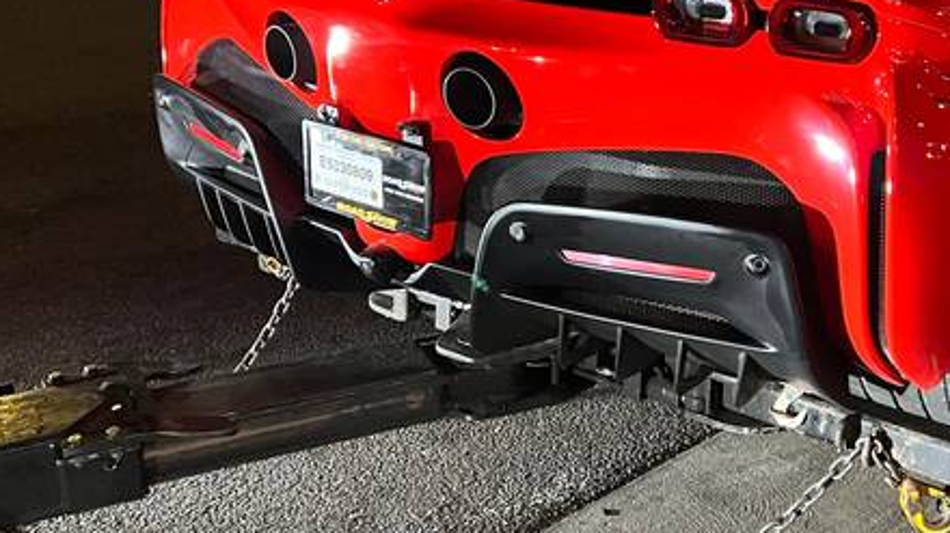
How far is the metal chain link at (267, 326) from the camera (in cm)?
380.1
